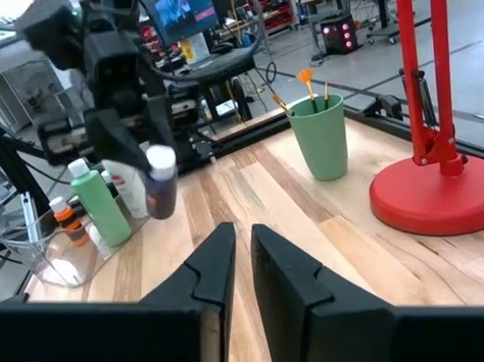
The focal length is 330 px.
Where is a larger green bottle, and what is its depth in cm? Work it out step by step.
Position in the image: (88, 185)
Edge pixels: (86, 209), (110, 194)
Apparent size = √((110 − 86)² + (209 − 194)²) = 28 px
Physical size ≈ 4.9 cm
Distance from the camera = focal length × physical size ÷ apparent size = 330 × 4.9 ÷ 28 = 57.8 cm
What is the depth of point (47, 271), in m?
0.615
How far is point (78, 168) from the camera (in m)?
0.561
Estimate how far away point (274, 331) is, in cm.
8.1
